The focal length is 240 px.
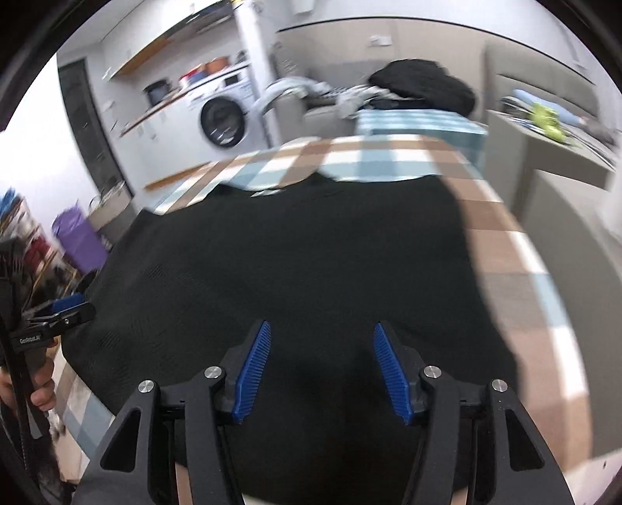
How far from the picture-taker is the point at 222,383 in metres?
0.069

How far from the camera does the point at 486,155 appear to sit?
2.310ft

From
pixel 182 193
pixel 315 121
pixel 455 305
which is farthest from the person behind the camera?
pixel 315 121

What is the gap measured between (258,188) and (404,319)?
1.159ft

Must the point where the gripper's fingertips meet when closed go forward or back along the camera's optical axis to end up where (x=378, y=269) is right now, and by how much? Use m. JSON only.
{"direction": "forward", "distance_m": 0.062}

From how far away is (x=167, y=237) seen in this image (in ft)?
0.994

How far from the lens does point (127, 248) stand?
307 mm

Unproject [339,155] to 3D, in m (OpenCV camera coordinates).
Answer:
(0.038, -0.229, 0.447)

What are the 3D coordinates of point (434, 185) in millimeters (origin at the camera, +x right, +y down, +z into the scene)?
(139, -102, 257)

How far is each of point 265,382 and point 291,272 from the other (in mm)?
98

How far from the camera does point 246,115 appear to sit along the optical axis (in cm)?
159.0

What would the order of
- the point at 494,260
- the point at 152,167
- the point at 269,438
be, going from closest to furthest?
1. the point at 269,438
2. the point at 494,260
3. the point at 152,167

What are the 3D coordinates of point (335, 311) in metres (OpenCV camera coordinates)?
(0.011, 0.032, 0.173)

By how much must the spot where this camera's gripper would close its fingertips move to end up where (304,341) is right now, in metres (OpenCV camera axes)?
(-0.013, 0.015, 0.032)

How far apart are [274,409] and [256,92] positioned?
2060 mm

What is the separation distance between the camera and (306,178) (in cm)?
37.0

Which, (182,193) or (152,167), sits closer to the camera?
(182,193)

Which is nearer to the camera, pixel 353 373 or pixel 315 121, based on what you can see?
pixel 353 373

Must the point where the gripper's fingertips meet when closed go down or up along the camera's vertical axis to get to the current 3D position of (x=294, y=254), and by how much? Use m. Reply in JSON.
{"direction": "up", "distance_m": 0.050}

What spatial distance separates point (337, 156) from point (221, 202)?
0.816ft

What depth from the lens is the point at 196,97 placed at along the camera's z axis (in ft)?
4.858

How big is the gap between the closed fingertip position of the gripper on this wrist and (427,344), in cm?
7.1

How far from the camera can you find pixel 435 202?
9.27 inches

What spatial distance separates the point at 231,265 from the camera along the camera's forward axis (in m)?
0.228

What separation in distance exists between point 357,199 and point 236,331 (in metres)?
0.201

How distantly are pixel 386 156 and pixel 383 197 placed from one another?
0.660ft
